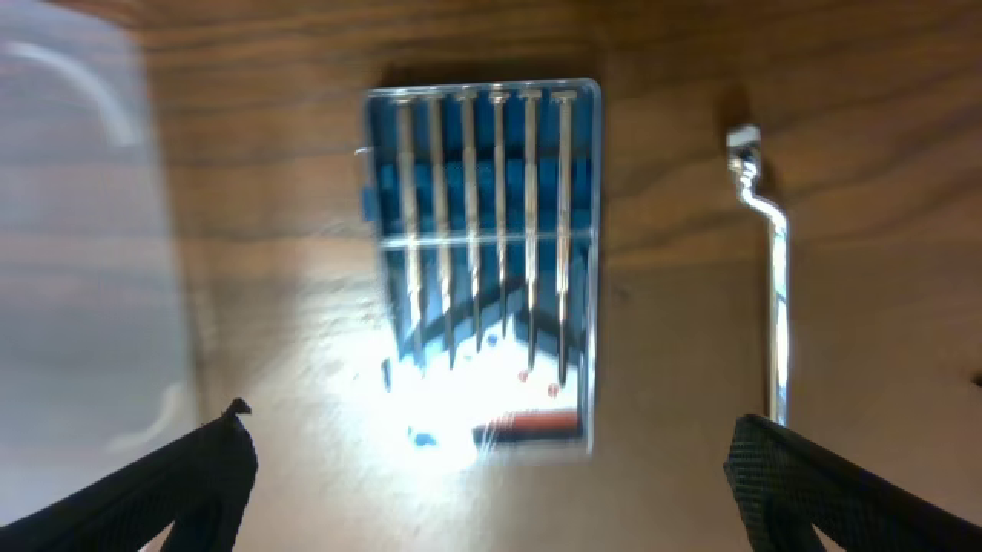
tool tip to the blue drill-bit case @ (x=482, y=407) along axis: 83 mm
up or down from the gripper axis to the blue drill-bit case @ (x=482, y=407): down
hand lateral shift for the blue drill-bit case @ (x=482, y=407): 2 mm to the left
